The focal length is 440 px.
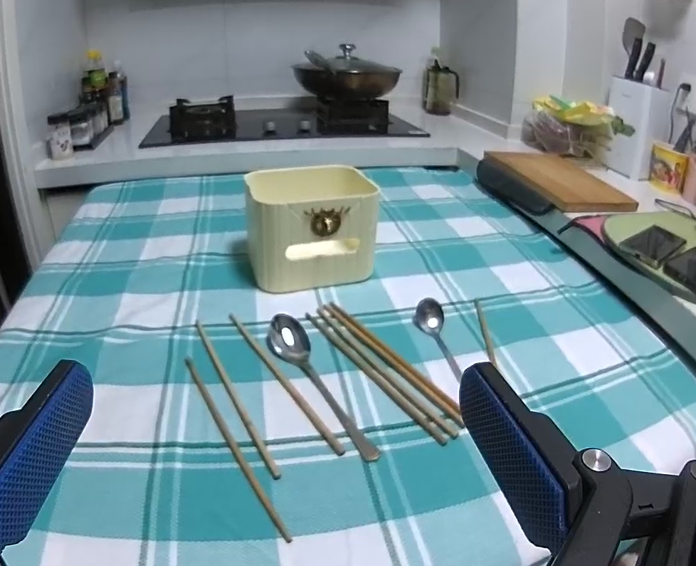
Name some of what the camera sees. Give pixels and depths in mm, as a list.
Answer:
- large spoon (313, 378): 427 mm
- small spoon (435, 335): 501 mm
- cream utensil box (311, 228): 521 mm

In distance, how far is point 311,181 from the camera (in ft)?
2.029

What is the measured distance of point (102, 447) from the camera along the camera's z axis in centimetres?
32.0

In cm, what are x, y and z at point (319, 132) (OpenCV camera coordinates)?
(-6.6, -38.5, 108.1)

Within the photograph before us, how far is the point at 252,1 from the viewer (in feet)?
3.937

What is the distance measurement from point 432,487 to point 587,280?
455 millimetres

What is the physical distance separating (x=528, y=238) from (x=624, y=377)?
0.360 metres

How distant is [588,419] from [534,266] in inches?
12.30

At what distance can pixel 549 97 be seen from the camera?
1115 millimetres

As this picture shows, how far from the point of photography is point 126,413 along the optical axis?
0.358 meters

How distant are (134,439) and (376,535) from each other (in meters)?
0.218

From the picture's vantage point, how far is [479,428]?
0.106 meters

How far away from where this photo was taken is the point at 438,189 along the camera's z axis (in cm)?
92.0

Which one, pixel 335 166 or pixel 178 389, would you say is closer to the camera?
pixel 178 389

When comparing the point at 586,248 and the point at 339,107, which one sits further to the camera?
the point at 339,107

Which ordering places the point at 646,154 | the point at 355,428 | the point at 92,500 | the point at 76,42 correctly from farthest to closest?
the point at 76,42 > the point at 646,154 > the point at 355,428 > the point at 92,500

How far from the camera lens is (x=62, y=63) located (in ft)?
2.991

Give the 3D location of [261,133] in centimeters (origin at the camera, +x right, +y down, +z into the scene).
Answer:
(-21.4, -38.0, 105.6)
